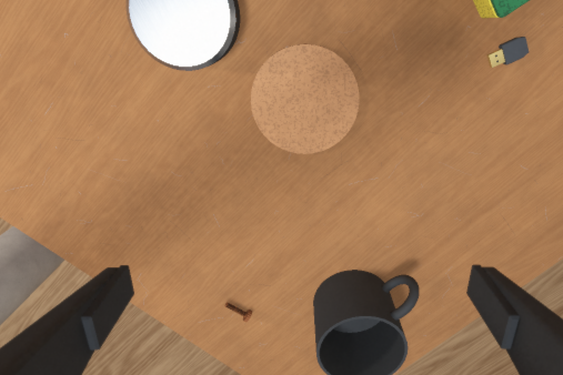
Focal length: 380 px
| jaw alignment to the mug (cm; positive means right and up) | 7, -28 |
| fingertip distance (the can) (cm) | 27 |
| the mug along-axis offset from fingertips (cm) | 27 |
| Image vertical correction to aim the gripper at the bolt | down |
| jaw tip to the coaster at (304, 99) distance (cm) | 28 |
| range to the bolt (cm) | 44 |
